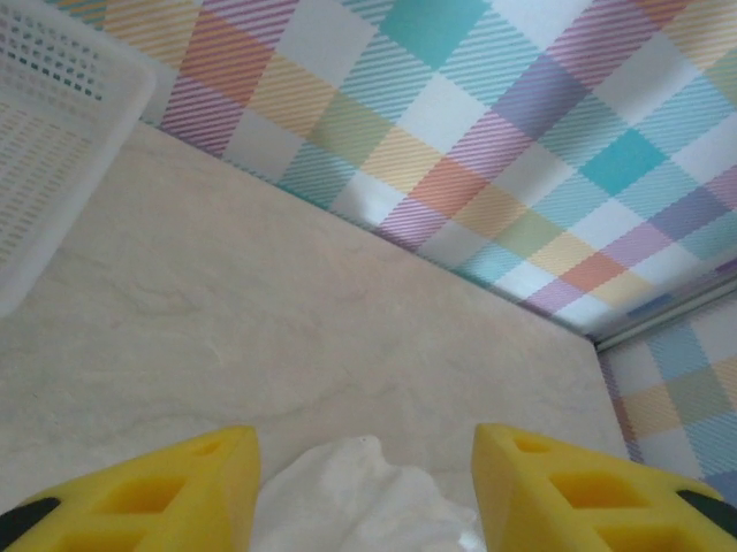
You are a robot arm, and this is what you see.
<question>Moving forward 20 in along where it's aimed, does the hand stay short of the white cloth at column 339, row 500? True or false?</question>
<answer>false</answer>
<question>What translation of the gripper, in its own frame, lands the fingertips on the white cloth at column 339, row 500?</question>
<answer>0.9 in to the left, 13.0 in down and 9.5 in forward</answer>
